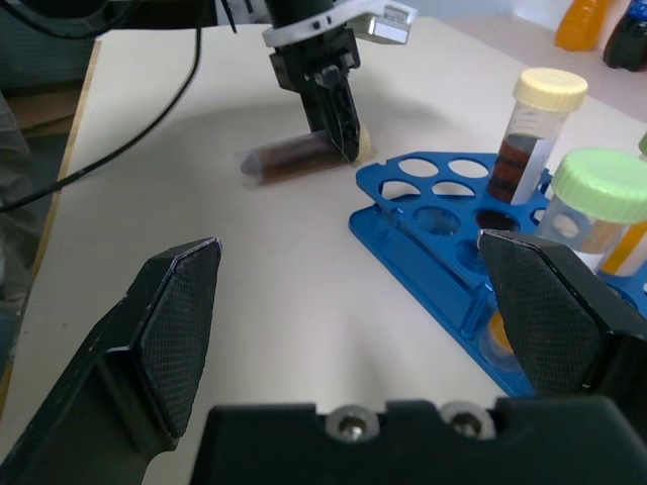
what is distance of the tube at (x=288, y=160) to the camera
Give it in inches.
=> 12.7
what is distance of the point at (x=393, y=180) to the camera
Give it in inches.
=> 10.2
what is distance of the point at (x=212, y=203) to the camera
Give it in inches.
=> 11.8
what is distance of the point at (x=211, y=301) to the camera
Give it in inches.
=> 3.8
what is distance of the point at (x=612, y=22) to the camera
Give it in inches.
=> 23.8
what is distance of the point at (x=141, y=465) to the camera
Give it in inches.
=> 2.6
